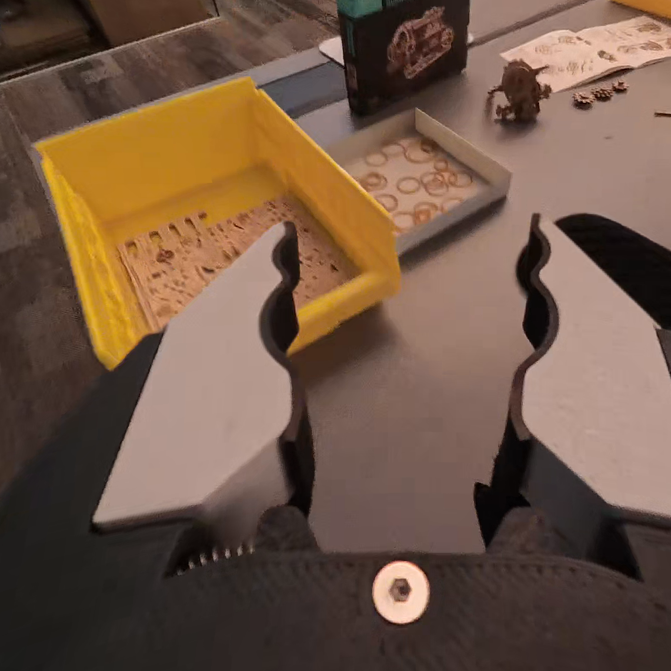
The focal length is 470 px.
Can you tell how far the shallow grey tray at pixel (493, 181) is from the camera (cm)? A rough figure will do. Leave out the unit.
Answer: 49
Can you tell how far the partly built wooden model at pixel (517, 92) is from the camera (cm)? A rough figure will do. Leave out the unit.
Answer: 53
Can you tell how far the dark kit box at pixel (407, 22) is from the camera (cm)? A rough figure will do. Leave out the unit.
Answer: 53
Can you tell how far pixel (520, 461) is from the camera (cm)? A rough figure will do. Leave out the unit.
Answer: 7
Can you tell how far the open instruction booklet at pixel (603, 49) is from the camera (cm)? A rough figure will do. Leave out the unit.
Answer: 62
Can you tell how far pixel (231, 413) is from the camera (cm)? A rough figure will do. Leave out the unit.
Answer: 8
